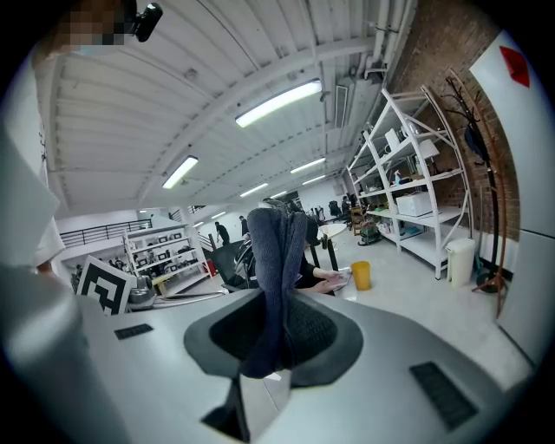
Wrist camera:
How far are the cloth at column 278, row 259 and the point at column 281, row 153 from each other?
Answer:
3.92 m.
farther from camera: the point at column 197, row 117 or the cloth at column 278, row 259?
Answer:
The point at column 197, row 117.
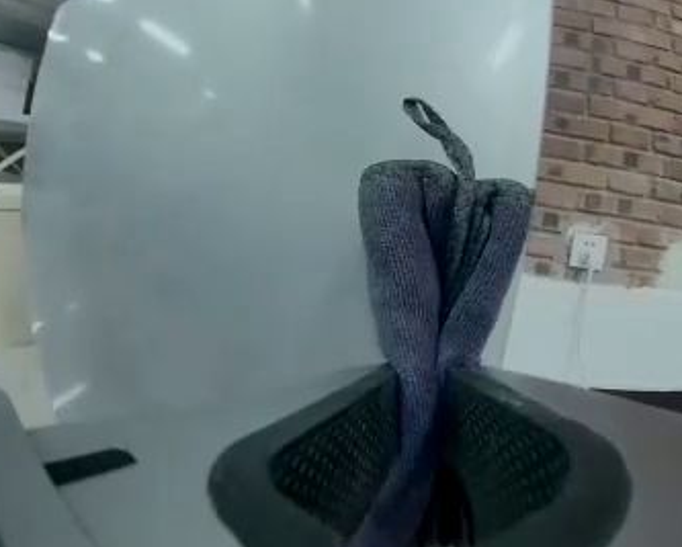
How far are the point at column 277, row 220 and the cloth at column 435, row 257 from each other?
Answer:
0.10 m.
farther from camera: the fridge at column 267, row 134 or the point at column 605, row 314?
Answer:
The point at column 605, row 314.
